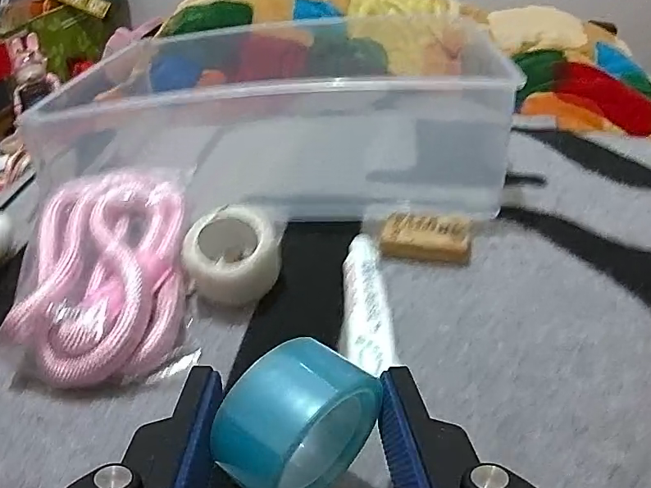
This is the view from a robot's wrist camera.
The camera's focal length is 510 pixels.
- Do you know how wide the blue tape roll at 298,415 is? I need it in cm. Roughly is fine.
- 4 cm
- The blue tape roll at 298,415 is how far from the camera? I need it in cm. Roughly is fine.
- 10 cm
